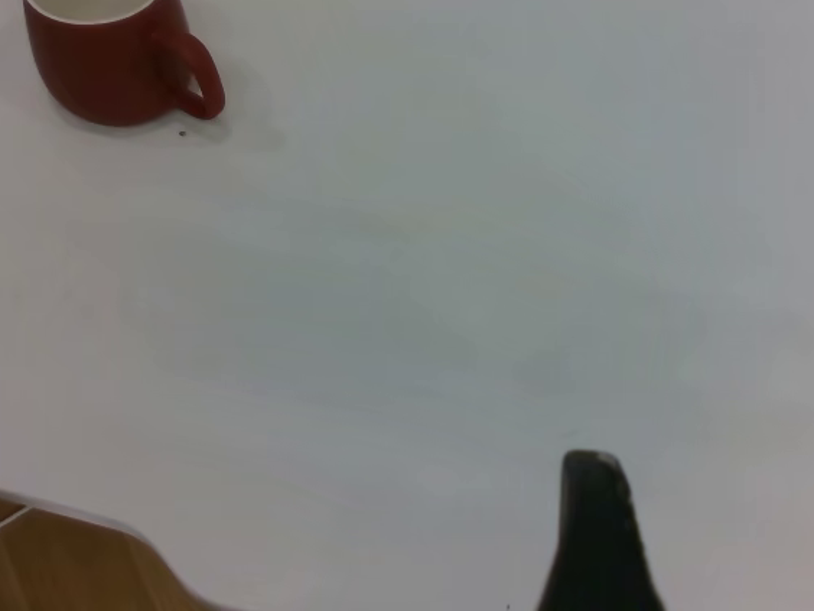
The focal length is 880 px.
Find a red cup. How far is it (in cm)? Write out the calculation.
Position in the image: (116, 51)
Edges: (41, 75), (181, 7)
Size in the image = √((181 - 41)² + (75 - 7)²) = 156 px
Physical size ≈ 9.4 cm
Depth = focal length · physical size / size in the image = 880 · 9.4 / 156 = 53.0 cm
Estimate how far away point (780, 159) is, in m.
0.60
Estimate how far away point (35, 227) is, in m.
0.53
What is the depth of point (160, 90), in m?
0.55
